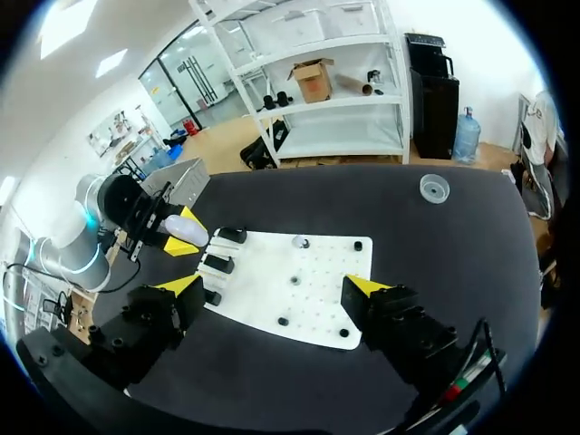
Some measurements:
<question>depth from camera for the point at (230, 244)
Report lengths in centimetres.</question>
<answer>Around 34.7 centimetres</answer>
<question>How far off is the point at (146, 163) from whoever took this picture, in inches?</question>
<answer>Around 87.0 inches</answer>
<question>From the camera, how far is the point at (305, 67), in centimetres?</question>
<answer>Around 92.1 centimetres</answer>
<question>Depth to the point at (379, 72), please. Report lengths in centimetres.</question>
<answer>Around 98.1 centimetres</answer>
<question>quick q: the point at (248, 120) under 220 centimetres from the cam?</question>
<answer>No</answer>
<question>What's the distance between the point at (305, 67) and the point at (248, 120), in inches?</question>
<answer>Around 96.1 inches</answer>
